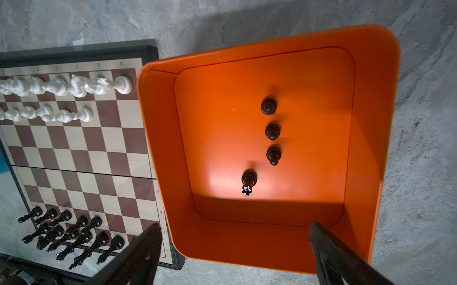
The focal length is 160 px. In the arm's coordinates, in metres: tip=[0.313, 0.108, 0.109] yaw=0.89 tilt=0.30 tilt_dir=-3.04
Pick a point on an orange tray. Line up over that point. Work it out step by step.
Orange tray: pixel (161, 148)
Going straight down, the gripper lands at: (251, 164)
Gap right in the picture ≈ -0.084 m
Gap up in the picture ≈ 0.027 m
Picture right, in the arm's axes = (cos(yaw), sin(yaw)) = (cos(0.89), sin(0.89)) = (0.629, 0.777)
Picture up, in the arm's axes = (-sin(yaw), cos(yaw)) = (-0.777, 0.629)
Move = gap right × picture right + gap up × picture up = -0.084 × (0.629, 0.777) + 0.027 × (-0.777, 0.629) = (-0.074, -0.048) m
Goal = tip + move = (0.313, 0.108) + (-0.074, -0.048) = (0.239, 0.060) m
Length of the move = √((-0.074)² + (-0.048)²) = 0.088 m
Lined up already (within 0.02 m)? 0.088 ≥ 0.02, so no
